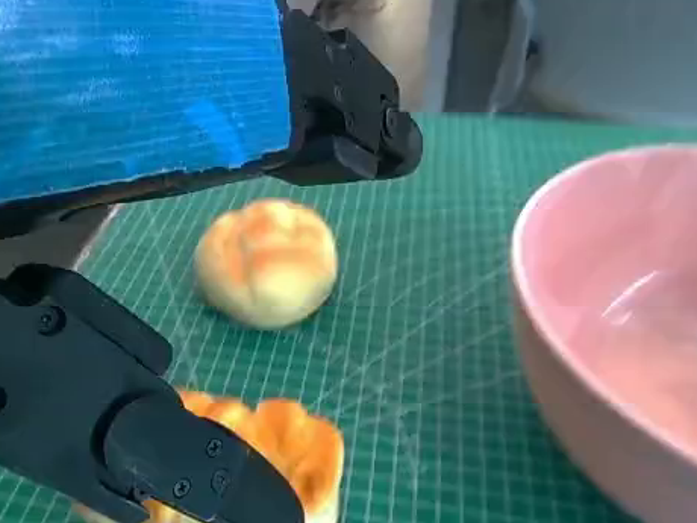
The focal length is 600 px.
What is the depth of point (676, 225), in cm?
29.0
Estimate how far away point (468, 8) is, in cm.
126.0
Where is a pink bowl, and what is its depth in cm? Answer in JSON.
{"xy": [658, 349], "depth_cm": 28.6}
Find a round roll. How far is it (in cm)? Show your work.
Position in the image: (264, 263)
Opposite edges: (194, 264), (337, 264)
Size in the image = 337 − 194 = 143 px
Actual size ≈ 7.8 cm
Distance from the camera = focal length × actual size ÷ size in the image = 600 × 7.8 ÷ 143 = 32.7 cm
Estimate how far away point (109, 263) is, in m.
0.374
